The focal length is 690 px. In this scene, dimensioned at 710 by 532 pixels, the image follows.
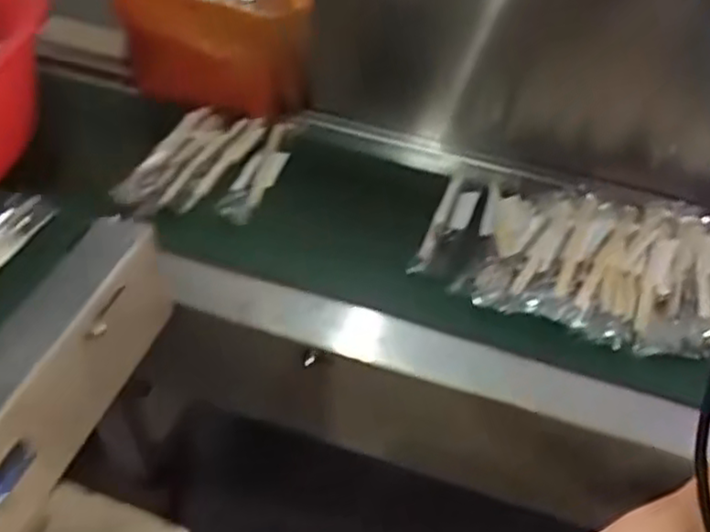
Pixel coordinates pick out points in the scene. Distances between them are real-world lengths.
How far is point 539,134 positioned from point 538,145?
0.020 meters

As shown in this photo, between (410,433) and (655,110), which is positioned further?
(655,110)

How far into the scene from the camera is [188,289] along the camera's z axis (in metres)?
0.837

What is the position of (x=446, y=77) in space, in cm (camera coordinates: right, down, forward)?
(27.8, -57.1, 209.4)

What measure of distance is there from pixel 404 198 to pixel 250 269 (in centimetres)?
28.3

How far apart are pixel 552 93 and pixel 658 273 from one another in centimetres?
42.2

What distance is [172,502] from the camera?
147.9 cm

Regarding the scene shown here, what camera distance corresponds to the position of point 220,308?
84.1 cm

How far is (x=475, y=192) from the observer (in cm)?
104.4

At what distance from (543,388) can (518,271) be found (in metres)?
0.159

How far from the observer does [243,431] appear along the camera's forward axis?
1555 mm

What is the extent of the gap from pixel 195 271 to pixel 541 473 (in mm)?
510

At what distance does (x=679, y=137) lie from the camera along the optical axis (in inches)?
46.60

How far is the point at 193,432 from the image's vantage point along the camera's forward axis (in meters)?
1.510

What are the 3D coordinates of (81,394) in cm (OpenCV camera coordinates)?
(-28.5, 13.4, 73.0)

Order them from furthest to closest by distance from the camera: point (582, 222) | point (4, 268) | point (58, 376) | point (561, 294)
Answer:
point (582, 222), point (561, 294), point (4, 268), point (58, 376)

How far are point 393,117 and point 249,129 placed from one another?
0.844m

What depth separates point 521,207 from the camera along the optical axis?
101.5 cm

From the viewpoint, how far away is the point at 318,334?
83.6 centimetres

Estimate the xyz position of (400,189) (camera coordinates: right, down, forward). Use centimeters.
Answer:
(7.5, -12.6, 114.6)

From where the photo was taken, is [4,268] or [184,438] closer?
[4,268]

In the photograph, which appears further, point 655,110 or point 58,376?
point 655,110

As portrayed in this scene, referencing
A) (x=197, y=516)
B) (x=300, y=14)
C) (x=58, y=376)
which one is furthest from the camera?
(x=197, y=516)
